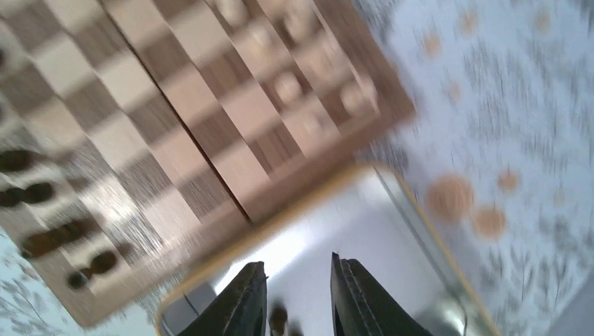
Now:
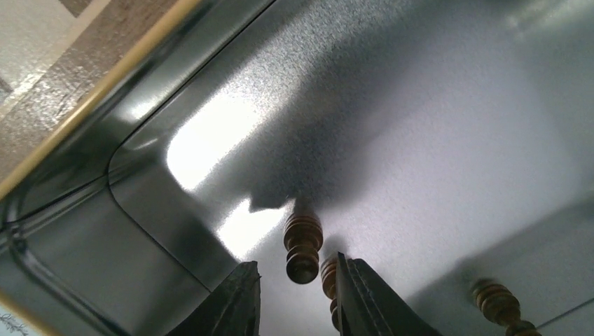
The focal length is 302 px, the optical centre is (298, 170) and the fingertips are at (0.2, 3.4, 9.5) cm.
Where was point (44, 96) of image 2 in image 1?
[175, 251]
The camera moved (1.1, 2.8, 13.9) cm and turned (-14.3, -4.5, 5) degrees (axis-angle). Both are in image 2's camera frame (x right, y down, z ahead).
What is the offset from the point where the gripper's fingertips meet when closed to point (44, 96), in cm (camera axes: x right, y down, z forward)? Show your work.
Same point in image 1: (175, 251)
Lens distortion: small
With the camera's turn undone = (175, 251) rotated by (14.3, 4.5, -5) degrees = (210, 181)
Shift in x = 210 - 44 = 166 px
Pixels from centre = 210 - 298 = -88 px
Depth = (focal length * move right - pixels from centre * move ahead) / shift = (302 * 1.1 - (-88) * 13.9) / 166 = (332.2 - (-1223.2)) / 166 = 1555.4 / 166 = 9.4 cm
Right of the camera = (x - centre x) * depth / focal length = (44 - 298) * 9.4 / 302 = -7.9 cm
Down from the camera = (y - centre y) * depth / focal length = (96 - 170) * 9.4 / 302 = -2.3 cm
From the fingertips = (right, down, depth) - fingertips = (-7.9, -2.3, 9.4) - (0.2, 3.4, 9.5) = (-8.1, -5.7, -0.1) cm
Would the fingertips close on that exact spot? no
